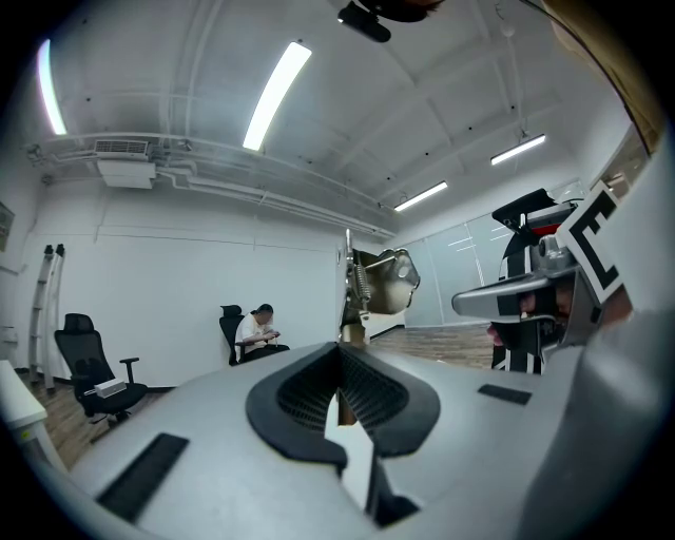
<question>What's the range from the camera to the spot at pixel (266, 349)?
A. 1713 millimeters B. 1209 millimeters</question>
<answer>A</answer>
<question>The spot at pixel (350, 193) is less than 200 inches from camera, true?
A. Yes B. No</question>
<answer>A</answer>
